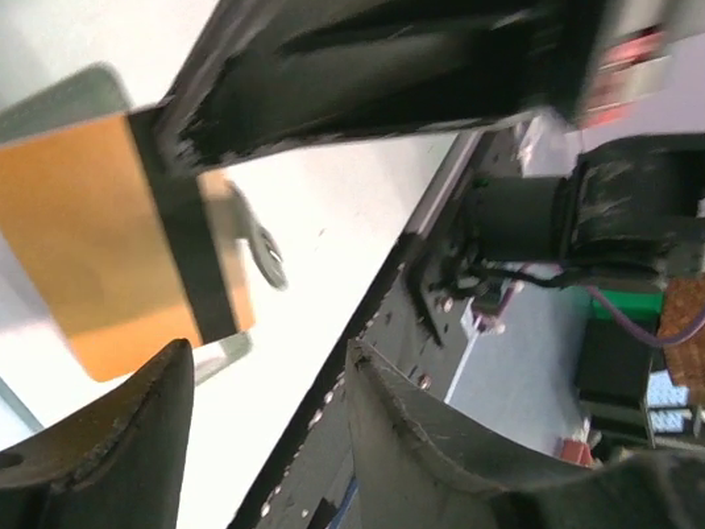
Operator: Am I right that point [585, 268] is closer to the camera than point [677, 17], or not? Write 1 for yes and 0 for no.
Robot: 0
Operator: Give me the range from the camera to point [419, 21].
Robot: 11.3 cm.
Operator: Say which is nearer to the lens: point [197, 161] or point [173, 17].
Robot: Point [197, 161].
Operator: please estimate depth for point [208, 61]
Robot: 11.0 cm.
